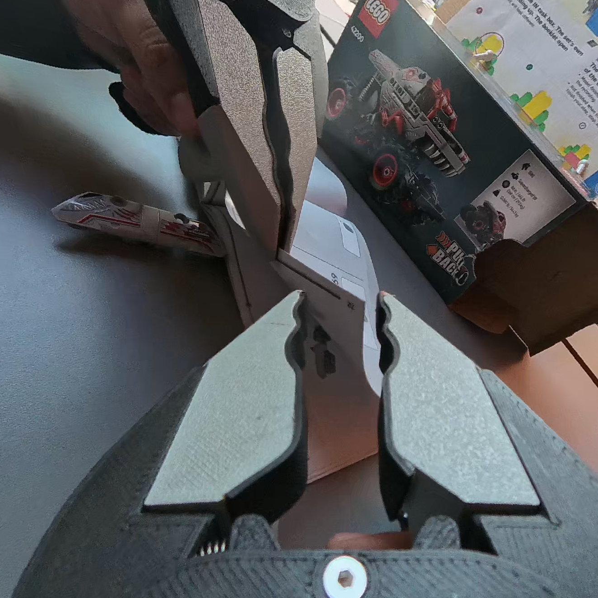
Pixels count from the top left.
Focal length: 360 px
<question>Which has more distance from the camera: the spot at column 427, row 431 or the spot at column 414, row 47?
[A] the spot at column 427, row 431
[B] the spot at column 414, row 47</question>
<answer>[B]</answer>
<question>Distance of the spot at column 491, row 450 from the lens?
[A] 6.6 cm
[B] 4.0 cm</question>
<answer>[A]</answer>
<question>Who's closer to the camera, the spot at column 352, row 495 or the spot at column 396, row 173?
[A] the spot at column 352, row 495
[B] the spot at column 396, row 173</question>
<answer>[A]</answer>
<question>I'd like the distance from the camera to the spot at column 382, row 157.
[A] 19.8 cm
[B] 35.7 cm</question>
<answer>[B]</answer>
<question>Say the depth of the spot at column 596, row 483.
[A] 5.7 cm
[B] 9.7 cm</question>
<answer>[A]</answer>
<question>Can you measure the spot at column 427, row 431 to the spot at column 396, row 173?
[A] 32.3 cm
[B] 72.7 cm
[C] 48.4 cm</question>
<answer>[A]</answer>
